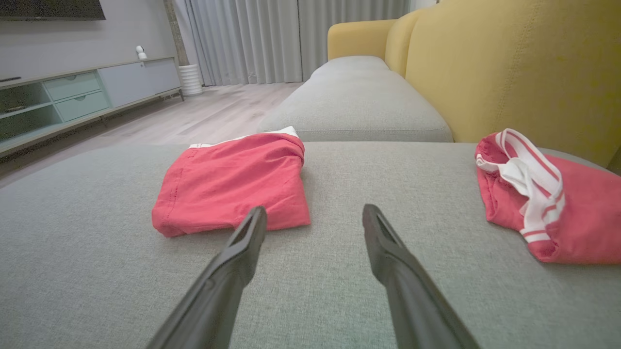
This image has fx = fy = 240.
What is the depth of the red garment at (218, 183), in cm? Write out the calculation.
Real size ≈ 14.9 cm
Edges: (161, 188), (299, 177)
Size in the image = sqrt((299 - 161)^2 + (188 - 177)^2) = 138 px
Distance from the camera = focal length * real size / size in the image = 240 * 14.9 / 138 = 25.9 cm
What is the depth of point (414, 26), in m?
1.304
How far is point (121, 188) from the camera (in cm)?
33.6
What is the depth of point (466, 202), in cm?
25.8
